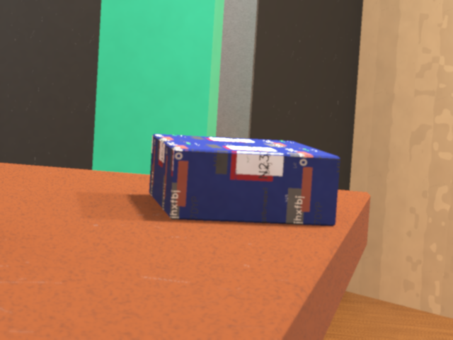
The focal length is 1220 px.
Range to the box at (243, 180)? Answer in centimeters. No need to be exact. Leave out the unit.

49

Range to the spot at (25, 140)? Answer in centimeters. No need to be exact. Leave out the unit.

354

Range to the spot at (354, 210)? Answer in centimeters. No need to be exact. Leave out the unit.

56

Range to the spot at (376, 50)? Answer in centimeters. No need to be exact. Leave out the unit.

430

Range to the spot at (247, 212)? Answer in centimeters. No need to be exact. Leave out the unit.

49

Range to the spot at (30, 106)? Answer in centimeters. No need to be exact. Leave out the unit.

354

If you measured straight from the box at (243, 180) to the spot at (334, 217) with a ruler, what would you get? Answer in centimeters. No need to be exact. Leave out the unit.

4

